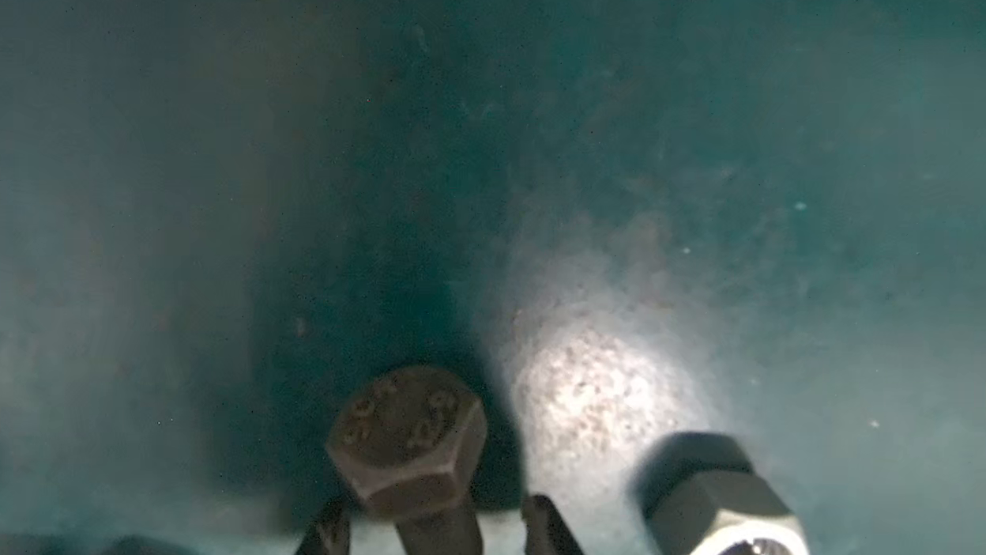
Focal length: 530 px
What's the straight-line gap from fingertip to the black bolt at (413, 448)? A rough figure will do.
0.03 m
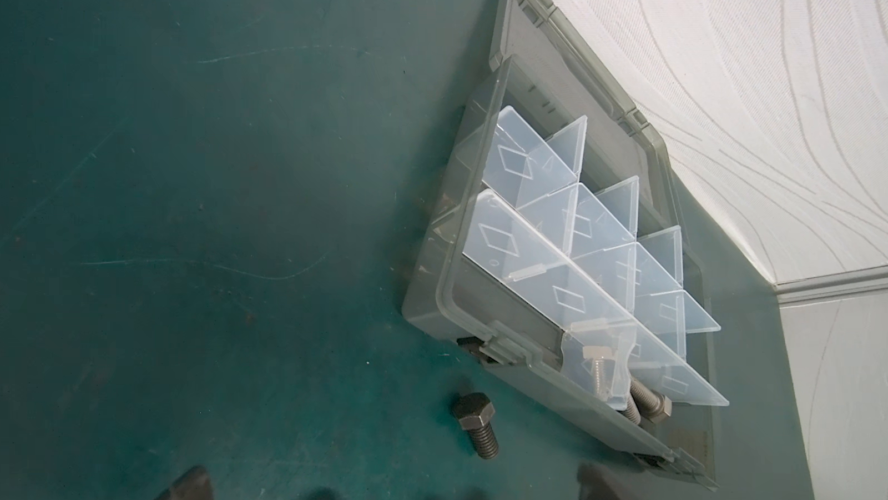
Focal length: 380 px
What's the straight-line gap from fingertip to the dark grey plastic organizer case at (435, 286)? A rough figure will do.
0.11 m
